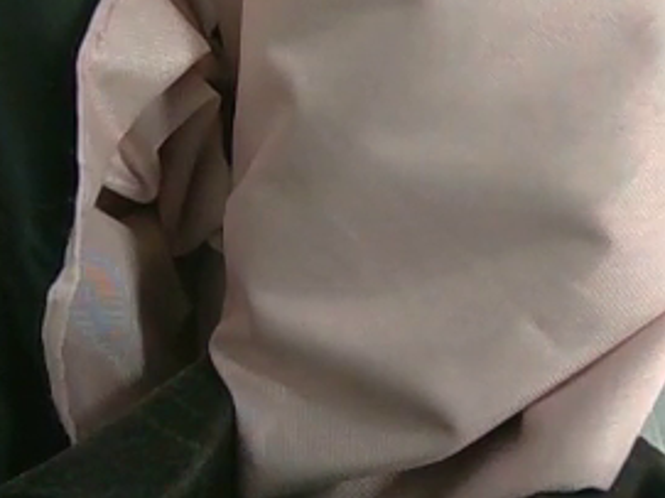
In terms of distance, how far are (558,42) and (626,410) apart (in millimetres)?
32

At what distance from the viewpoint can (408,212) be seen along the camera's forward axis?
9.2 cm

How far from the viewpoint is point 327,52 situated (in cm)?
9.2

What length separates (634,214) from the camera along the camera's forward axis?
0.089 metres

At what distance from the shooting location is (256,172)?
98 mm

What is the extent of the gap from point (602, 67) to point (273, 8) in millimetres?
30

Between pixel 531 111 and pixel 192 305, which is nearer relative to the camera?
pixel 531 111

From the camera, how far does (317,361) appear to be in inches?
3.81

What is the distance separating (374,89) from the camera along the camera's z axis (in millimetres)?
91

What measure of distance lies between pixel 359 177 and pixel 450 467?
0.027 metres

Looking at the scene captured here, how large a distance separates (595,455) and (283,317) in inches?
1.18

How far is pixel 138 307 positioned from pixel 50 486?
3.4 centimetres

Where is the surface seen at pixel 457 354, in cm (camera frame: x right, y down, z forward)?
(1.1, 0.9, 9.3)

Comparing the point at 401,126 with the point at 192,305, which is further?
the point at 192,305

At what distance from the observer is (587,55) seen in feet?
0.285

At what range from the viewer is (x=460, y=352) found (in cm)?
9.3

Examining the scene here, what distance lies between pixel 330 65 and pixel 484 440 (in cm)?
3.5

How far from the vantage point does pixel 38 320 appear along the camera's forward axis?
0.109m

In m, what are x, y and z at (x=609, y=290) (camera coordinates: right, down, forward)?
(0.024, 0.004, 0.091)

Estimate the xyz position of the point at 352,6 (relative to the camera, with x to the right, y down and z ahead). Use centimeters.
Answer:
(0.2, -2.1, 9.1)
